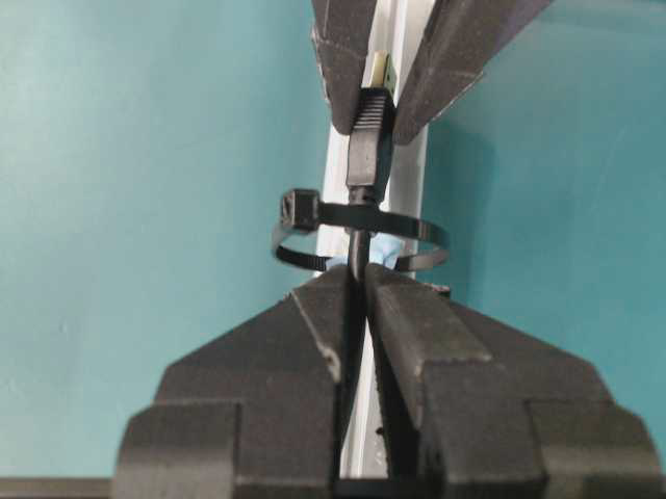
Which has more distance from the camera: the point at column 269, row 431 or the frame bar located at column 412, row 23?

the frame bar located at column 412, row 23

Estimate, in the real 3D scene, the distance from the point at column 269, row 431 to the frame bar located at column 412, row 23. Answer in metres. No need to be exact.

about 0.18 m

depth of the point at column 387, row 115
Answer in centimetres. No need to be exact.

about 16 cm

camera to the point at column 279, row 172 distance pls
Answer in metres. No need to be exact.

about 0.23 m

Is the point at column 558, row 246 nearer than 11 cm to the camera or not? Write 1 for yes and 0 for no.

0

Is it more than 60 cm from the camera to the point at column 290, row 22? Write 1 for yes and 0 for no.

0

